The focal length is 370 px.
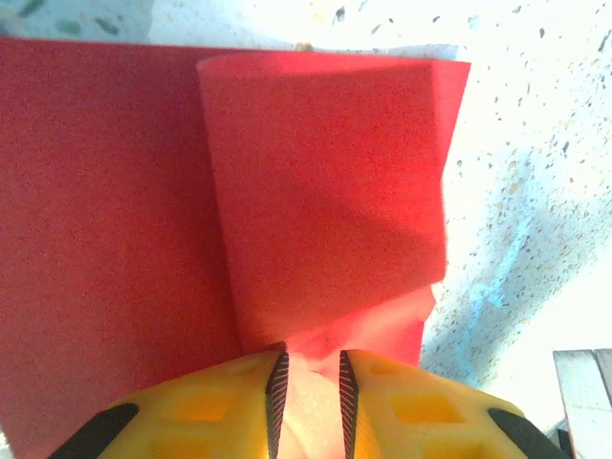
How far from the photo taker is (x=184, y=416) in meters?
0.060

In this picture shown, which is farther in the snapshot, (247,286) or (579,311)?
(579,311)

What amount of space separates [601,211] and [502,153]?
0.106 metres

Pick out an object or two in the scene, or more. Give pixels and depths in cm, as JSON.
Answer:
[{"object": "paper", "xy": [325, 172], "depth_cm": 7.7}]

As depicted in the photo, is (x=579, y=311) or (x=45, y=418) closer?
(x=45, y=418)

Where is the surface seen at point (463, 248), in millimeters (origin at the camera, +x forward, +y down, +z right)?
(118, 6, 50)

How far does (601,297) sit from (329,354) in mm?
238

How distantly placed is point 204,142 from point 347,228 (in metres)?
0.040

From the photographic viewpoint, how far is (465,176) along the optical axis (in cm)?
10.1

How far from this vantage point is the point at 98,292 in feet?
0.207

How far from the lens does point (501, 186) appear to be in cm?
11.4

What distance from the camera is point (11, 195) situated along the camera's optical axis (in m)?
0.051

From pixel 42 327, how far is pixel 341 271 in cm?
6.1

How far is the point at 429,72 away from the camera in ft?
0.255

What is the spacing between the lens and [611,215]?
182mm

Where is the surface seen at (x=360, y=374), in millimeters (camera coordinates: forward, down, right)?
(73, 29, 11)

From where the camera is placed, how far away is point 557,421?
0.361 meters

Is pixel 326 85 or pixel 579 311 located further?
pixel 579 311
